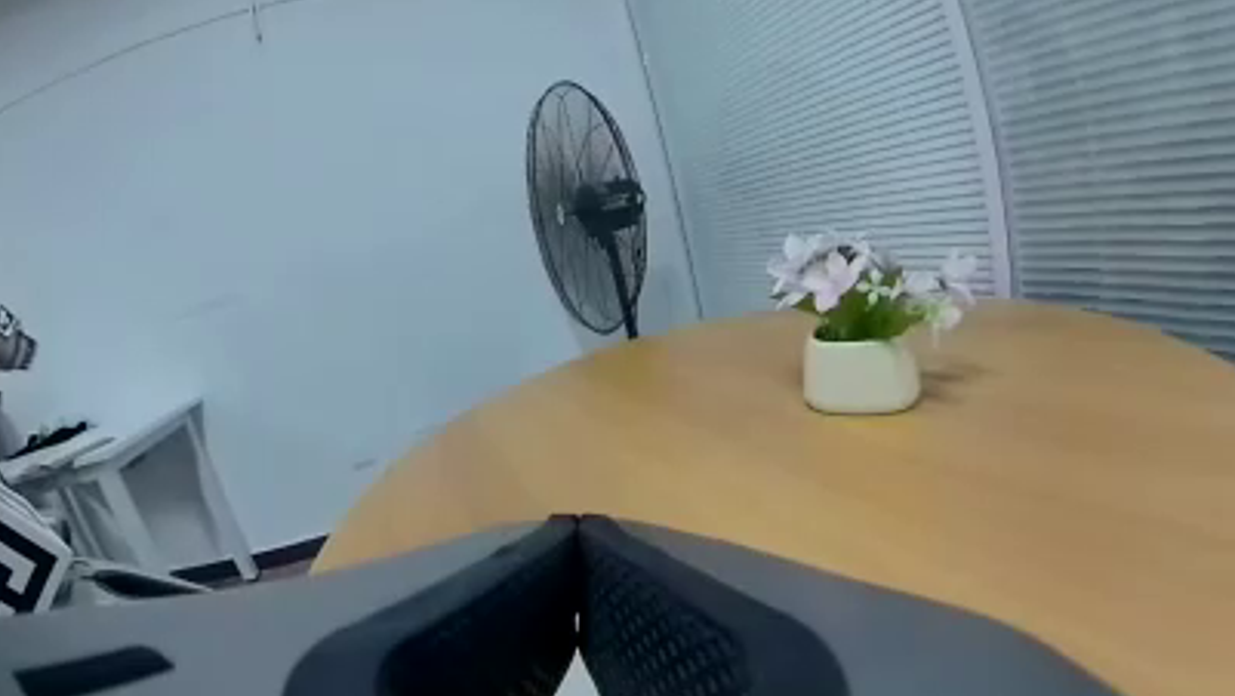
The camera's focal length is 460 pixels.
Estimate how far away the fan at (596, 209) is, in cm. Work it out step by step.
True size ≈ 34.4 cm
Endpoints: (533, 215), (641, 205)
Size in the image = √((641 − 533)² + (215 − 205)²) = 108 px
Distance from the camera = focal length × true size ÷ size in the image = 460 × 34.4 ÷ 108 = 146.5 cm
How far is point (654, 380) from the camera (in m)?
0.687
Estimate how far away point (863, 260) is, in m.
0.426
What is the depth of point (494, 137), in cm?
171.2
